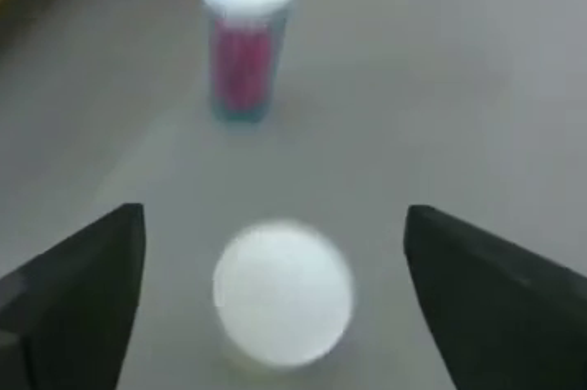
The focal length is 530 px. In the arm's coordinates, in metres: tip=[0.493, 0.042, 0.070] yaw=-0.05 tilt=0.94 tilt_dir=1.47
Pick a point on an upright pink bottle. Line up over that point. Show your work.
Upright pink bottle: pixel (246, 22)
Spot straight below the gripper: (250, 308)
Gap right in the image ≈ -0.006 m
Gap up in the image ≈ 0.063 m
Image right, in the arm's axes = (cos(yaw), sin(yaw)) = (cos(-0.05), sin(-0.05)) = (0.999, -0.050)
Image up, in the arm's axes = (-sin(yaw), cos(yaw)) = (0.050, 0.999)
Move = gap right · image right + gap up · image up = -0.006 · (0.999, -0.050) + 0.063 · (0.050, 0.999) = (-0.003, 0.063) m
Target = tip + move = (0.493, 0.042) + (-0.003, 0.063) = (0.490, 0.105) m
Distance to move = √((-0.003)² + 0.063²) = 0.063 m
Lined up before moving (within 0.02 m)? 0.063 ≥ 0.02, so no
